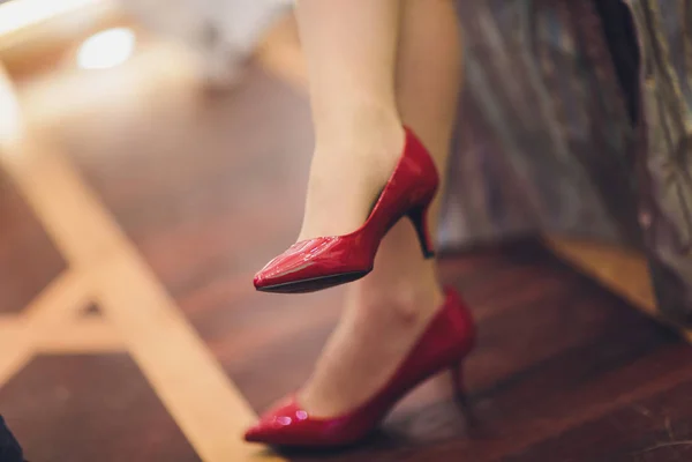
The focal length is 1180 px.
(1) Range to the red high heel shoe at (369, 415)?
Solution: The depth is 118.2 cm.
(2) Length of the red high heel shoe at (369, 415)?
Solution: It comes to about 25.3 cm.
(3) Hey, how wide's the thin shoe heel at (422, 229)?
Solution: It measures about 1.4 cm.
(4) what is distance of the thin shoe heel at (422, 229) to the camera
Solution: The camera is 111.2 cm from the thin shoe heel at (422, 229).
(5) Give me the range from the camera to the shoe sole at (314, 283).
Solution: Maybe 99.3 cm.
